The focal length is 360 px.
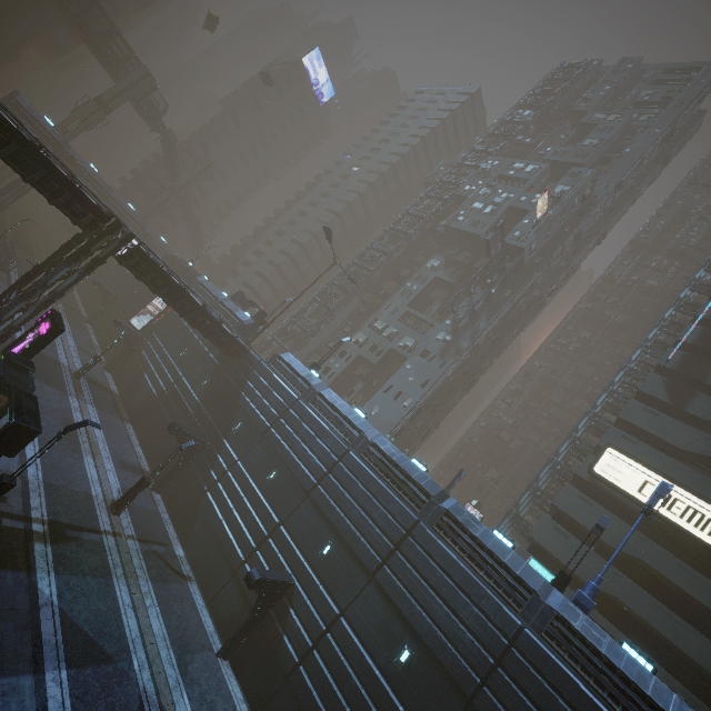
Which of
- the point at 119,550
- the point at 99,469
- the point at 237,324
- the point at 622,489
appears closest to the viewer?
the point at 119,550

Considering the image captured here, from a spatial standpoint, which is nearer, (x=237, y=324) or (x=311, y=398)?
(x=311, y=398)

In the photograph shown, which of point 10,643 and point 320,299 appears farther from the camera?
point 320,299

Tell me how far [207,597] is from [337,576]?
8.26 meters

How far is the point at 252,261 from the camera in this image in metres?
67.1

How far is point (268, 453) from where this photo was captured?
2480 cm

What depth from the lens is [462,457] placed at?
190 ft

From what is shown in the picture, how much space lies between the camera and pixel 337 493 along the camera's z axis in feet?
69.6

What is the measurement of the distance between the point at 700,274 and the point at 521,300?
663 inches

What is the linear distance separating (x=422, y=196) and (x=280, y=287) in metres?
28.7

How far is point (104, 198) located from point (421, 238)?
142ft

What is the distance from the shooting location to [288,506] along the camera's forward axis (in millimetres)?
22125

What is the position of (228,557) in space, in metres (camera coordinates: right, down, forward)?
(-7.68, 12.17, 21.45)

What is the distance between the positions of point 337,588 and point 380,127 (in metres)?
87.4

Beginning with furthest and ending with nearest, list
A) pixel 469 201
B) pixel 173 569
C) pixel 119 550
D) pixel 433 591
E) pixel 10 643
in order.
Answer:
pixel 469 201, pixel 173 569, pixel 119 550, pixel 433 591, pixel 10 643

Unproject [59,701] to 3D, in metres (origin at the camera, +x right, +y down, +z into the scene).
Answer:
(-9.52, 11.13, 11.43)

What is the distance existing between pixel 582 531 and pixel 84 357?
46.6 metres

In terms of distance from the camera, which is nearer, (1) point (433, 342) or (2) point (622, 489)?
(2) point (622, 489)

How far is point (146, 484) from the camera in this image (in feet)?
68.5

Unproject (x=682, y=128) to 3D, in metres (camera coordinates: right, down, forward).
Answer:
(50.62, -35.15, 55.00)

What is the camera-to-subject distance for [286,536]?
822 inches

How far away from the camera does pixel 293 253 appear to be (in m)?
63.4

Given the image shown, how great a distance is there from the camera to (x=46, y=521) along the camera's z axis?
1645 cm
